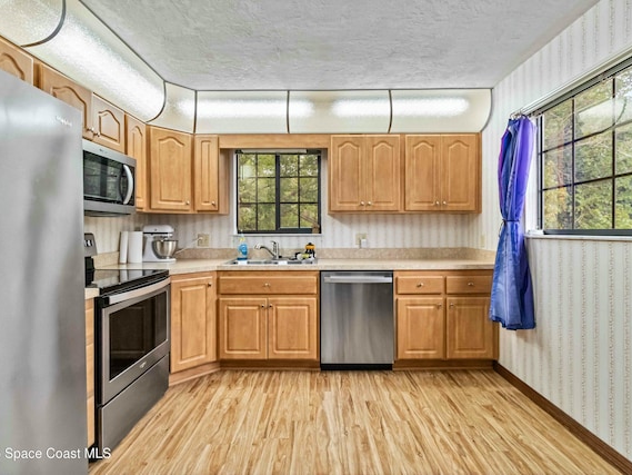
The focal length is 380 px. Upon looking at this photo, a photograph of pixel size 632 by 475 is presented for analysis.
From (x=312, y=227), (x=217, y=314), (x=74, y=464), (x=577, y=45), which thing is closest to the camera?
(x=74, y=464)

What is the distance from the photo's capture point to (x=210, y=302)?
3149 mm

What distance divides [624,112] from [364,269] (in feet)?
6.26

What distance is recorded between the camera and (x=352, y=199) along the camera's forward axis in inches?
139

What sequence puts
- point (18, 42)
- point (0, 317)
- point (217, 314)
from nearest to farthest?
point (0, 317) → point (18, 42) → point (217, 314)

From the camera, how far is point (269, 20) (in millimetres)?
2305

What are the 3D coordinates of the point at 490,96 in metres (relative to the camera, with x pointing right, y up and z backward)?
(1.52, 1.23, -3.36)

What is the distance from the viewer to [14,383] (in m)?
1.08

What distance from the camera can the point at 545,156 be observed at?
271 centimetres

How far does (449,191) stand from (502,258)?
0.93 metres

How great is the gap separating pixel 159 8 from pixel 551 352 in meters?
3.14

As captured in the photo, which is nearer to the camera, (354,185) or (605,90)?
(605,90)

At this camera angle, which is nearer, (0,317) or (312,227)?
(0,317)

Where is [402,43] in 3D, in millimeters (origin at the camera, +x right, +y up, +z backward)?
(582, 1298, -2581)

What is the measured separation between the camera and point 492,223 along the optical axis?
10.7 ft

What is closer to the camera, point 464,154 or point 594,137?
point 594,137

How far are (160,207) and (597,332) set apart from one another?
3.16m

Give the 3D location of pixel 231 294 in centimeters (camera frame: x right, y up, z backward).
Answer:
(-71, -47, -321)

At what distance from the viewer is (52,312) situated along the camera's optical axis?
1247 millimetres

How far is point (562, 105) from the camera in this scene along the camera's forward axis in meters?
2.50

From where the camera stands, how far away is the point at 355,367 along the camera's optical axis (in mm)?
3229

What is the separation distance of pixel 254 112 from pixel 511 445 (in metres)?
3.07

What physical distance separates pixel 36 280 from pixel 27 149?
389 millimetres
